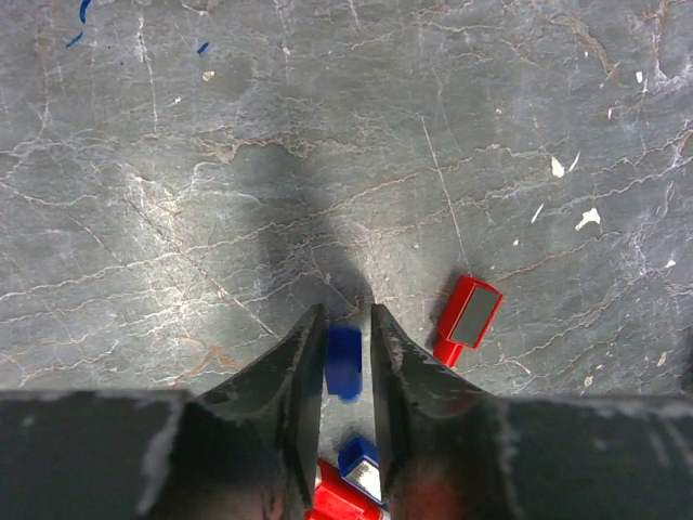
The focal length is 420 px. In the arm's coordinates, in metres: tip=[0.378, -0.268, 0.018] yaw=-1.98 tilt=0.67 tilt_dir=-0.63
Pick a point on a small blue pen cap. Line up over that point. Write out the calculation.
Small blue pen cap: pixel (342, 367)
Where the gripper would land: (345, 310)
Offset right in the image ~ -0.003 m
Offset up in the image ~ -0.013 m
Image right, in the arm's axes = (cos(yaw), sin(yaw)) = (cos(-1.98), sin(-1.98)) = (-0.398, -0.917)
Image up, in the arm's axes = (-sin(yaw), cos(yaw)) = (0.917, -0.398)
Move = offset right * image right + offset up * image up = -0.003 * (-0.398, -0.917) + (-0.013) * (0.917, -0.398) = (-0.011, 0.008) m
Goal = tip + move = (0.378, -0.268) + (-0.011, 0.008) = (0.367, -0.260) m
Length of the move = sqrt((-0.011)**2 + 0.008**2) = 0.014 m
Lined up to begin with (within 0.02 m)? 0.014 < 0.02, so yes
